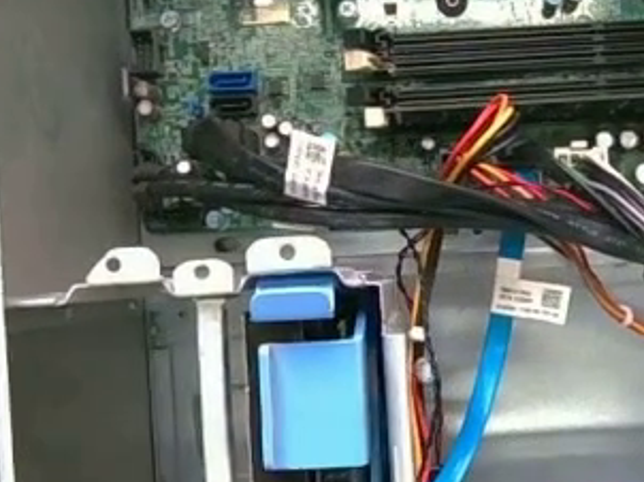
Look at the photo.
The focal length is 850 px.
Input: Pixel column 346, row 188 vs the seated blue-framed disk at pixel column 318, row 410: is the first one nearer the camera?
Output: Nope.
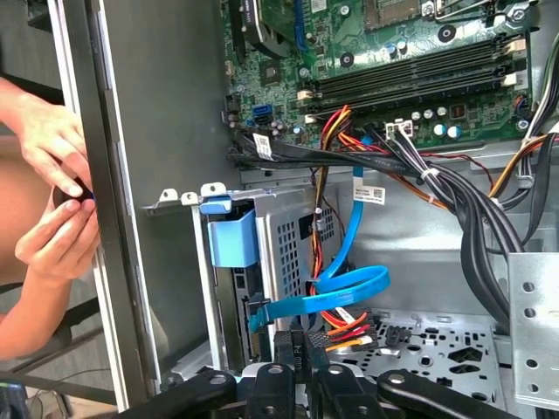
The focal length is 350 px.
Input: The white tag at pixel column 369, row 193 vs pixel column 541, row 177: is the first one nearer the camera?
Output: Nope.
